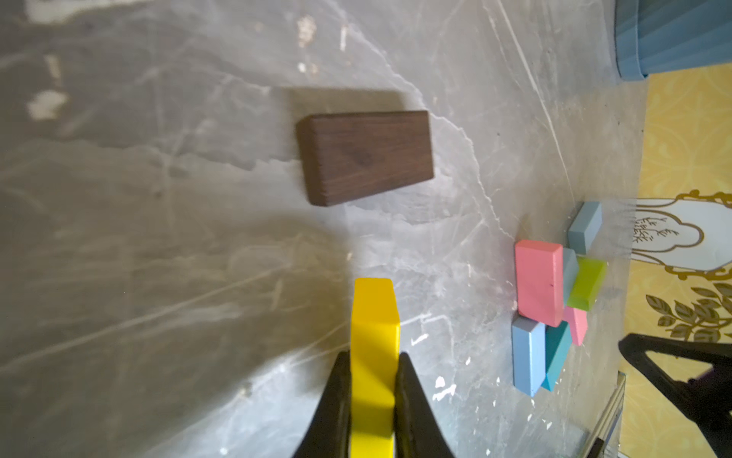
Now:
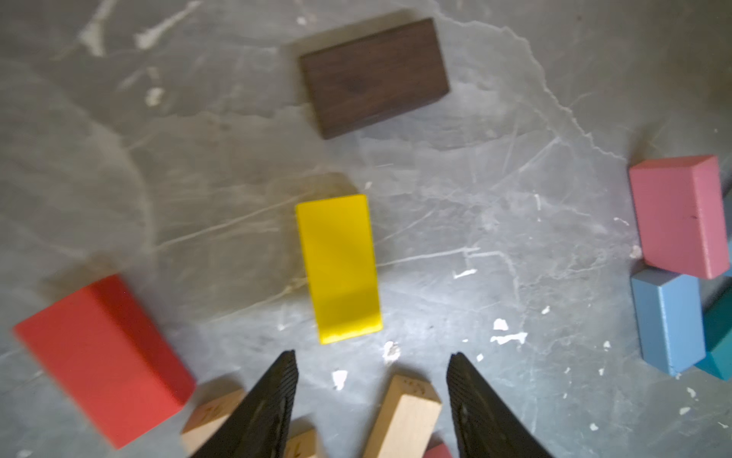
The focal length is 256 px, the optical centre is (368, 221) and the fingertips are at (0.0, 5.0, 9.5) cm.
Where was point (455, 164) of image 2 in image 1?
[421, 237]
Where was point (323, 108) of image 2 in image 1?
[332, 177]
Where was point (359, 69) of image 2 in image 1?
[367, 143]
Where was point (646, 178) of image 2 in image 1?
[525, 254]
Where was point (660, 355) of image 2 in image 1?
[526, 382]
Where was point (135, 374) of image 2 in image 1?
out of view
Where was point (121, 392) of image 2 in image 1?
out of view
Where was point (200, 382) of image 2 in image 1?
out of view
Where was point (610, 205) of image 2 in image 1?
[505, 271]
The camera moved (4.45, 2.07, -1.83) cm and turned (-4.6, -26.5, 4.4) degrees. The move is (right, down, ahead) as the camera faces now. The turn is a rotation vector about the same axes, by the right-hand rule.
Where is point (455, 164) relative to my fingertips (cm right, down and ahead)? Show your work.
Same point in image 1: (421, 237)
Lens distortion: small
Without the rotation = (421, 237) rotated by (4.6, 26.5, -4.4) degrees = (570, 207)
Parallax in x = 570 - 455 = 115 px
Pixels from centre = 570 - 368 = 202 px
Depth = (focal length × move right - pixels from centre × move ahead) / parallax = (256 × 4.45 - 202 × (-1.83)) / 115 = (1139.2 - (-369.66)) / 115 = 1508.86 / 115 = 13.1 cm
Right of the camera ≈ 4.5 cm
Down from the camera ≈ -2.7 cm
Offset = (right, down, depth) - fingertips = (4.5, -2.7, 13.1) - (0.0, 5.0, 9.5) = (4.5, -7.7, 3.6) cm
Between the fingers? no
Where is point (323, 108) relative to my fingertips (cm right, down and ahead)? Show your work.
Same point in image 1: (332, 177)
Lens distortion: small
Without the rotation = (332, 177) rotated by (4.6, 26.5, -4.4) degrees = (450, 151)
Parallax in x = 450 - 323 = 127 px
Pixels from centre = 450 - 368 = 82 px
Depth = (focal length × move right - pixels from centre × move ahead) / parallax = (256 × 4.45 - 82 × (-1.83)) / 127 = (1139.2 - (-150.06)) / 127 = 1289.26 / 127 = 10.2 cm
Right of the camera ≈ -1.8 cm
Down from the camera ≈ -4.2 cm
Offset = (right, down, depth) - fingertips = (-1.8, -4.2, 10.2) - (0.0, 5.0, 9.5) = (-1.8, -9.2, 0.7) cm
Between the fingers? no
